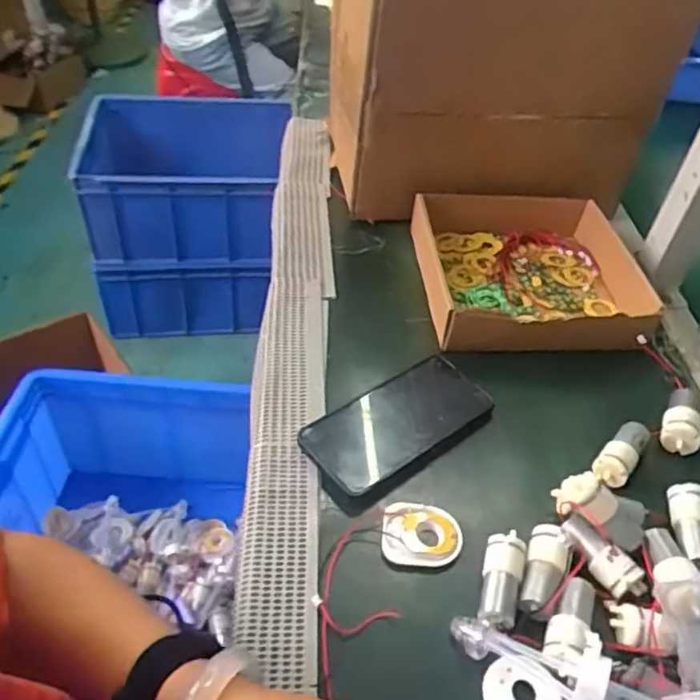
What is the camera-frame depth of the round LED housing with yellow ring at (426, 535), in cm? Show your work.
Edge pixels: (381, 535), (463, 535)
Real size across the line of sight ≈ 6.0 cm
Size in pixels = 463 − 381 = 82 px
Focal length ≈ 640 px
Depth = focal length × real size ÷ size in pixels = 640 × 6.0 ÷ 82 = 46.8 cm
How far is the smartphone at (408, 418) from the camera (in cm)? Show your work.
Edge pixels: (317, 468), (463, 373)
Real size across the line of sight ≈ 14.5 cm
Size in pixels = √((463 − 317)² + (468 − 373)²) = 174 px
Depth = focal length × real size ÷ size in pixels = 640 × 14.5 ÷ 174 = 53.3 cm
